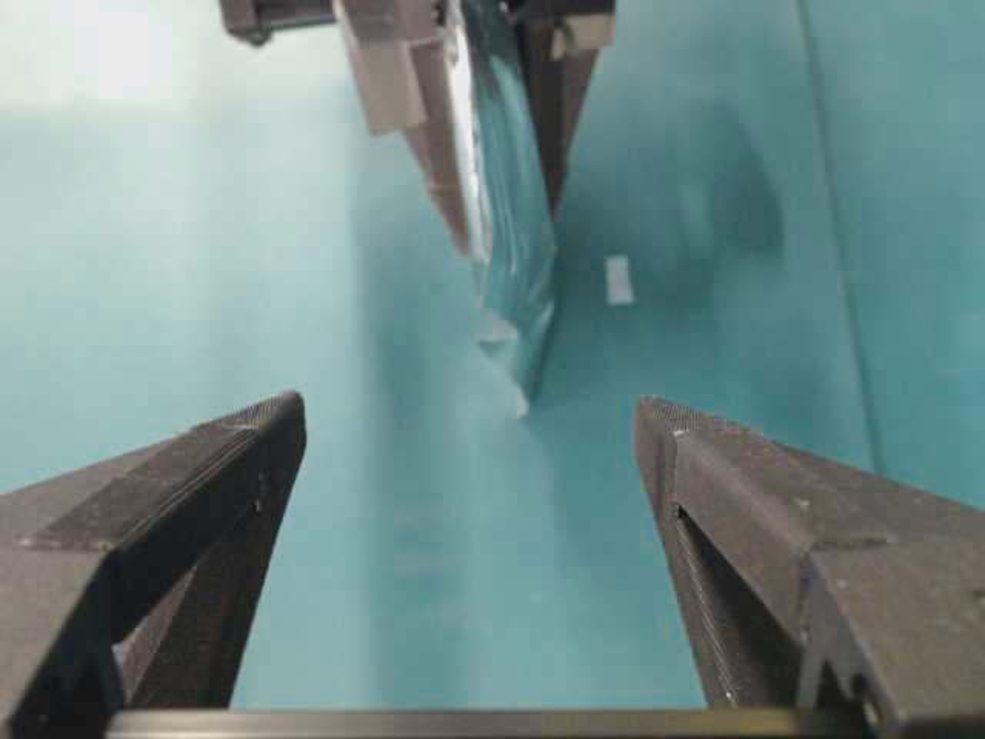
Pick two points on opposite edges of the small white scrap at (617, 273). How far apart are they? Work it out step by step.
Actual span ≈ 1.9 cm
Opposite edges: (615, 255), (622, 304)
Apparent span = √((622 − 615)² + (304 − 255)²) = 49 px
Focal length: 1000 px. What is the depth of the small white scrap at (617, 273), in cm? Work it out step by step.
Distance = focal length × actual span / apparent span = 1000 × 1.9 / 49 = 38.8 cm
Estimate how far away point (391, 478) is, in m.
0.367
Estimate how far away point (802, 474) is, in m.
0.108
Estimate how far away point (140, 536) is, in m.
0.094
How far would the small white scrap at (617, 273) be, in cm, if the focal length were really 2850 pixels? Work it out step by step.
Distance = focal length × actual span / apparent span = 2850 × 1.9 / 49 = 110.5 cm
